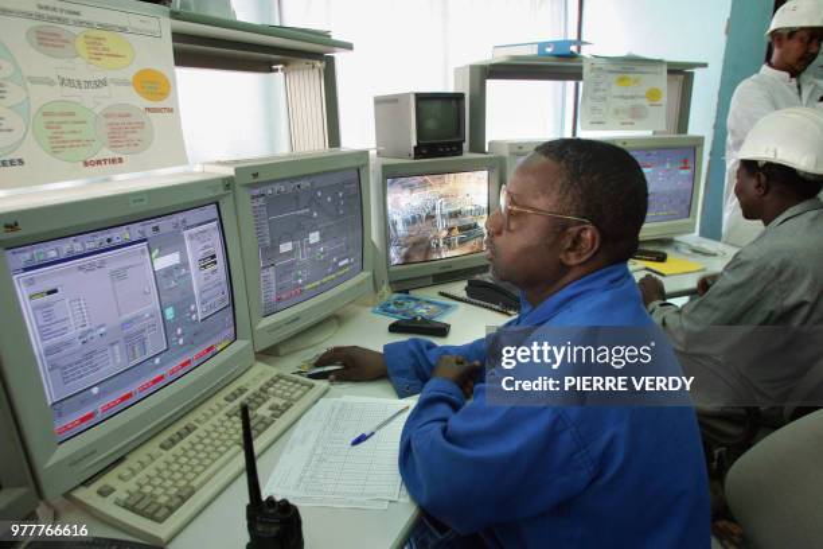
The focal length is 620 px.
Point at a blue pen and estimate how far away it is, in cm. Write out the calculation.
Pixel: (377, 427)
Edges: (351, 444), (408, 405)
Size in pixels = sqrt((408 - 351)^2 + (444 - 405)^2) = 69 px
Physical size: about 10.4 cm
Depth = focal length * physical size / size in pixels = 620 * 10.4 / 69 = 93.4 cm
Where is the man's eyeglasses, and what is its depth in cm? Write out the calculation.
Pixel: (529, 210)
Edges: (500, 205), (593, 224)
Size in pixels = sqrt((593 - 500)^2 + (224 - 205)^2) = 95 px
Physical size: about 14.2 cm
Depth = focal length * physical size / size in pixels = 620 * 14.2 / 95 = 92.7 cm
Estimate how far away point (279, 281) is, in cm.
115.8
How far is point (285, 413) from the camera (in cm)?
98.6
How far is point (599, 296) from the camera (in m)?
0.824
